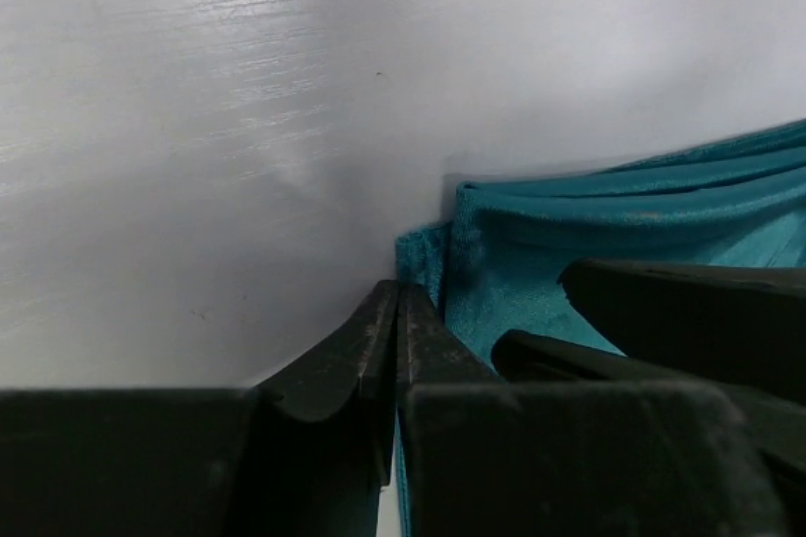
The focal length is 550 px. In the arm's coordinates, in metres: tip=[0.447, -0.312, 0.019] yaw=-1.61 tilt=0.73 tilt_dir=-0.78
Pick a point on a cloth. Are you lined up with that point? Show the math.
Cloth: pixel (770, 197)
Going straight down, the gripper lands at: (393, 285)
Offset right in the image ≈ 0.144 m
Offset up in the image ≈ 0.008 m
Image right, in the arm's axes = (cos(yaw), sin(yaw)) = (cos(-1.61), sin(-1.61)) = (-0.039, -0.999)
Image up, in the arm's axes = (-sin(yaw), cos(yaw)) = (0.999, -0.039)
Move = offset right × image right + offset up × image up = 0.144 × (-0.039, -0.999) + 0.008 × (0.999, -0.039) = (0.002, -0.144) m
Target = tip + move = (0.447, -0.312) + (0.002, -0.144) = (0.449, -0.456) m
Length of the move = √(0.002² + (-0.144)²) = 0.144 m
Lined up (within 0.02 m)? 0.144 ≥ 0.02, so no
